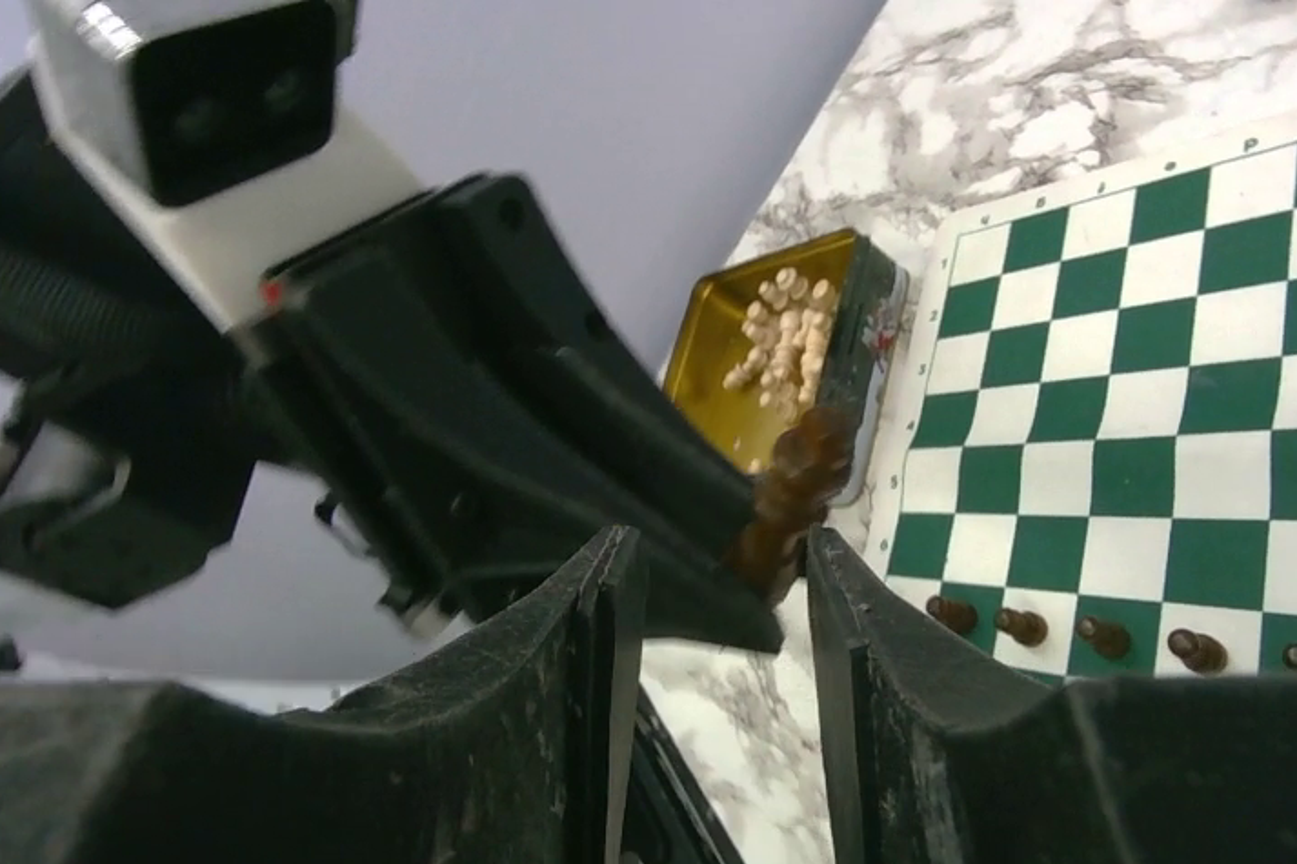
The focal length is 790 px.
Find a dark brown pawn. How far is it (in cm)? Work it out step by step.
Location: (1194, 646)
Edge pixels: (1168, 643), (1226, 662)
Span in the image = √((1226 − 1168)² + (662 − 643)²) = 61 px
Real span ≈ 2.2 cm
Depth = focal length × real span ÷ span in the image = 790 × 2.2 ÷ 61 = 28.5 cm
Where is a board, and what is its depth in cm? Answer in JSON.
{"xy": [1199, 444], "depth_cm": 34.2}
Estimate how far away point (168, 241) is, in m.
0.16
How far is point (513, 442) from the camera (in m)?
0.17
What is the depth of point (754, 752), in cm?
46.4
